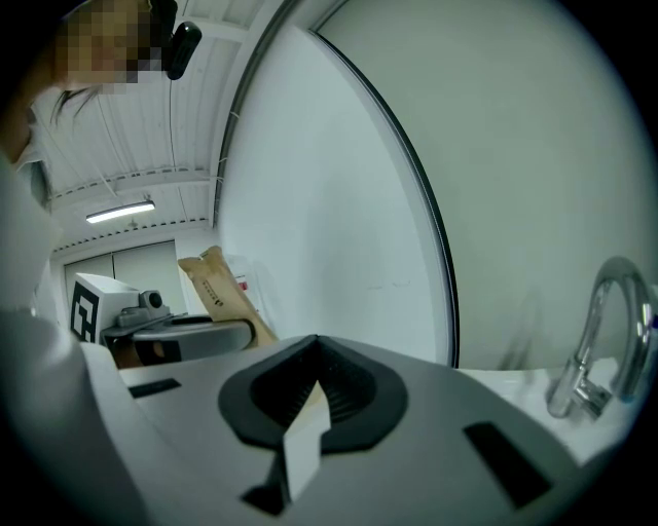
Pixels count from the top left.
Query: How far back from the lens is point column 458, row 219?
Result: 27.6 cm
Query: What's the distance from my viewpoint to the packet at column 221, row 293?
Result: 12.7 cm
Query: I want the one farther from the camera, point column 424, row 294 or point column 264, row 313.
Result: point column 264, row 313
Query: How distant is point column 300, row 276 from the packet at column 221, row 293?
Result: 47.3 cm
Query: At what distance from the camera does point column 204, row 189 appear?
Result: 209.6 cm
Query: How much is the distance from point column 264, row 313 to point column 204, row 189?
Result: 249.5 cm
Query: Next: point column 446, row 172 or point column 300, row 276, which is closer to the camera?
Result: point column 446, row 172
